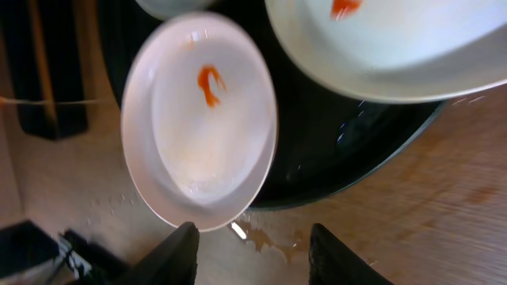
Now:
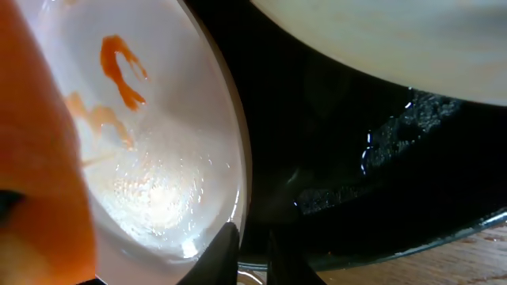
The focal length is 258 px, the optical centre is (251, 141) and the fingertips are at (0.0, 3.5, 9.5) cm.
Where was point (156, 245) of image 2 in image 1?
[200, 197]
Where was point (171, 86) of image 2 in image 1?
[237, 93]
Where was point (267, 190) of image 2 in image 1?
[283, 162]
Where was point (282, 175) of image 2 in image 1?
[292, 151]
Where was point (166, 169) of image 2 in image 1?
[222, 143]
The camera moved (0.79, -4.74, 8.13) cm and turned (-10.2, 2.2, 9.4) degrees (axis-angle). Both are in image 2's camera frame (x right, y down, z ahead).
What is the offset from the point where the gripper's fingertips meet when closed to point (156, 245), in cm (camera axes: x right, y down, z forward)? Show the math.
Match in image 1: (200, 197)
Lens distortion: small
Without the rotation = (200, 197) rotated by (10.2, -2.2, -9.4) degrees = (197, 159)
Parallax in y = 159 − 245 = -86 px
Pixels from centre = 159 − 141 = 18 px
Depth = (focal length × move down − pixels from centre × move ahead) ÷ parallax = (258 × (-4.74) − 18 × 8.13) ÷ (-86) = (-1222.92 − 146.34) ÷ (-86) = -1369.26 ÷ (-86) = 15.9 cm
Right of the camera = (x − centre x) × depth ÷ focal length = (156 − 251) × 15.9 ÷ 258 = -5.9 cm
Down from the camera = (y − centre y) × depth ÷ focal length = (245 − 141) × 15.9 ÷ 258 = 6.4 cm
Offset = (right, down, depth) − fingertips = (-5.9, 6.4, 15.9) − (0.0, 3.5, 9.5) = (-5.9, 2.9, 6.4) cm
Is that point where the fingertips would close? no
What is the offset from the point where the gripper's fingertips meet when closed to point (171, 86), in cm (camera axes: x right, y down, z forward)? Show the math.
Match in image 1: (237, 93)
Lens distortion: small
Without the rotation = (237, 93) rotated by (10.2, -2.2, -9.4) degrees = (214, 47)
Parallax in x = 214 − 171 = 43 px
Pixels from centre = 214 − 251 = -37 px
Depth = (focal length × move right − pixels from centre × move ahead) ÷ parallax = (258 × 0.79 − (-37) × 8.13) ÷ 43 = (203.82 − (-300.81)) ÷ 43 = 504.63 ÷ 43 = 11.7 cm
Right of the camera = (x − centre x) × depth ÷ focal length = (171 − 251) × 11.7 ÷ 258 = -3.6 cm
Down from the camera = (y − centre y) × depth ÷ focal length = (86 − 141) × 11.7 ÷ 258 = -2.5 cm
Offset = (right, down, depth) − fingertips = (-3.6, -2.5, 11.7) − (0.0, 3.5, 9.5) = (-3.6, -6.0, 2.2) cm
Is that point where the fingertips would close? no
